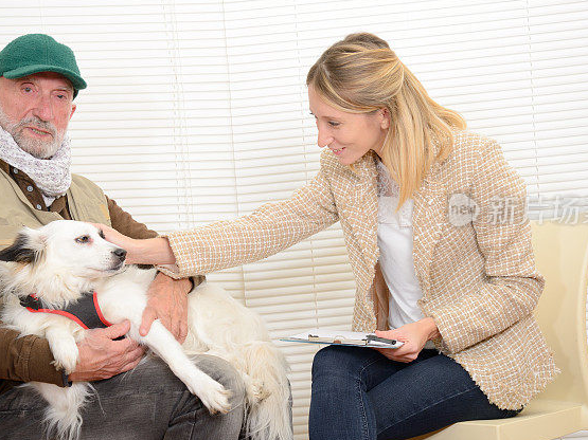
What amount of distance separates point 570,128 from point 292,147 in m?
1.05

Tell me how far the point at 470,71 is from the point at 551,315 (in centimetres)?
108

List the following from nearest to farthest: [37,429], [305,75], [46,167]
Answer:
[37,429]
[46,167]
[305,75]

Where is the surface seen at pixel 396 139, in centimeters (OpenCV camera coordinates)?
(27, -21, 177)

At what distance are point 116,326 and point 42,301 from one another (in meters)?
0.20

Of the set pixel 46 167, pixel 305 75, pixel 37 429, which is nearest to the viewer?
pixel 37 429

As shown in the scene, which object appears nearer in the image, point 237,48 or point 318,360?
point 318,360

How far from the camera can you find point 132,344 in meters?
1.60

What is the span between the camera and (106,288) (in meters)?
1.71

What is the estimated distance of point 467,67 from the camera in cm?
259

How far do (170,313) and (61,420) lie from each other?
14.5 inches

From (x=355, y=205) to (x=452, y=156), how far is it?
29 centimetres

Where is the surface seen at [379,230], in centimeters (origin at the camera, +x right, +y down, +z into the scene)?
(24, 3, 186)

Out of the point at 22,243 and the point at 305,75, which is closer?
the point at 22,243

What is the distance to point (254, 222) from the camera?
190 centimetres

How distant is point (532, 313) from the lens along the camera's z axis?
1803 mm

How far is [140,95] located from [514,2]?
1.47 m

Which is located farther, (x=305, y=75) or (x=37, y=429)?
(x=305, y=75)

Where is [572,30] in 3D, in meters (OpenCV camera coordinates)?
(1.05, -0.72, 2.56)

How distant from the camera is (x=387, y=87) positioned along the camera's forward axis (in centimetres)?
172

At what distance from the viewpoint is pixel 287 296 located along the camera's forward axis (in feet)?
8.58

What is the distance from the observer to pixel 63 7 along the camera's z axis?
2481mm

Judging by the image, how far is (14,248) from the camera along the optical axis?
1.57 meters
